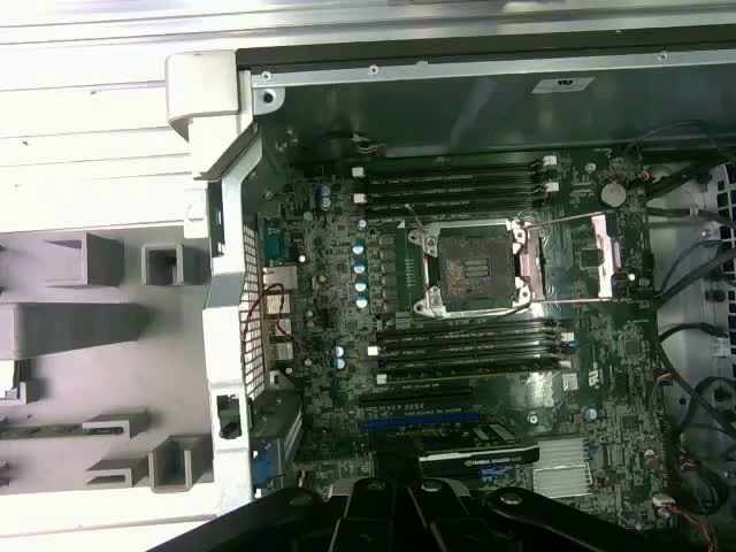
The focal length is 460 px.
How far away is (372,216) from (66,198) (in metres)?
0.255

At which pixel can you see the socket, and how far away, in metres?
(474, 266), 0.358 metres

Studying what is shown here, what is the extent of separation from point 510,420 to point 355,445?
122 millimetres

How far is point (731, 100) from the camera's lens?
10.96 inches

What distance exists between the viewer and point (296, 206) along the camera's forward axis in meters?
0.360

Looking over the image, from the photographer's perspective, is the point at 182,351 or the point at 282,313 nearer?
the point at 282,313

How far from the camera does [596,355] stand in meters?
0.360

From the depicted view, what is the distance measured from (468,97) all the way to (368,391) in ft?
0.725

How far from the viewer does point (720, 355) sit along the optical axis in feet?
1.215

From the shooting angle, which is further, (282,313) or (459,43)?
(282,313)

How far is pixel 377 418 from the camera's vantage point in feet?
1.159

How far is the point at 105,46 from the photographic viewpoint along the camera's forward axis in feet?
1.251

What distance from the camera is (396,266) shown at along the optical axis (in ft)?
1.176

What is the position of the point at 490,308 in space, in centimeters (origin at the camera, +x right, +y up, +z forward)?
(9.7, -2.0, 35.8)

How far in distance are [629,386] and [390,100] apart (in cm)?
29.0

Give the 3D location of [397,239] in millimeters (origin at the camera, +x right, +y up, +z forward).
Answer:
(25, 34, 360)

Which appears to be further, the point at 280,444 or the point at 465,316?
the point at 465,316

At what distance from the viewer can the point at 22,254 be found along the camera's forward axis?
36.6 cm
